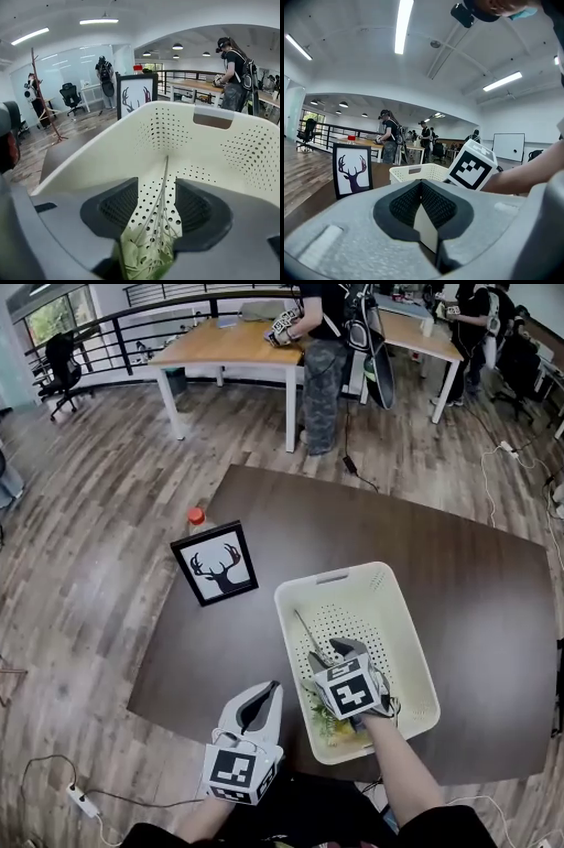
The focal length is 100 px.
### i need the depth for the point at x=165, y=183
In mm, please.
193 millimetres

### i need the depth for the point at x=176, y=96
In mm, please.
2550 millimetres

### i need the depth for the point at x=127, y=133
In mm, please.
144 millimetres

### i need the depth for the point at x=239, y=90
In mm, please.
716 millimetres

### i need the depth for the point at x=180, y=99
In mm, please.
2511 millimetres

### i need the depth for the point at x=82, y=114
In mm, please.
2956 millimetres

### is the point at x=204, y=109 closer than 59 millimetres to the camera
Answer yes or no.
no

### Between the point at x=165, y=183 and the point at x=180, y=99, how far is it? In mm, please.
2858 millimetres

